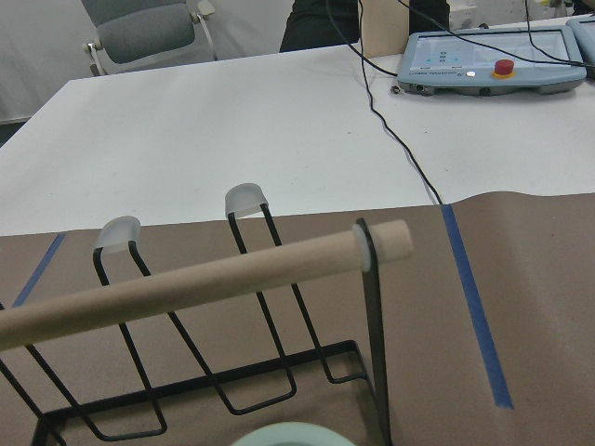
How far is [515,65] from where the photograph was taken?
2.435ft

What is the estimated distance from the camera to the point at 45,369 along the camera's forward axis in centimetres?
24.0

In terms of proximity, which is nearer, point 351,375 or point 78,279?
point 351,375

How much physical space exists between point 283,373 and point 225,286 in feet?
0.587

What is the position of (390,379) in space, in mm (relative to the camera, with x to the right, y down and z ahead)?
(63, 105, 294)

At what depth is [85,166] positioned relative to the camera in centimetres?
78.2

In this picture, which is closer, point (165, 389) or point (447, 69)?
point (165, 389)

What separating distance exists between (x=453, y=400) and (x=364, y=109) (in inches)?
23.61

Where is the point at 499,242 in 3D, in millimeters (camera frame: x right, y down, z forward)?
(172, 14, 368)

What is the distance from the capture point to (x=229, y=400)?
299 millimetres

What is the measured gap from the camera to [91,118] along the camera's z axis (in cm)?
92.7

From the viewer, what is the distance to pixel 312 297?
1.166ft

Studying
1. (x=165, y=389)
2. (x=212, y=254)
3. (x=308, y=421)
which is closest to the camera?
(x=308, y=421)

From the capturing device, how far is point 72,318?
0.489ft

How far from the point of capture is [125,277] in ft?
1.336

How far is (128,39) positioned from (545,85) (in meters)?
1.845

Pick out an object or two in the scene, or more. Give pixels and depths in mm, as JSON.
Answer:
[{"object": "wooden rod", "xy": [204, 288], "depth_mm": 151}]

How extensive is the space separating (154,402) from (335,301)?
15.2cm
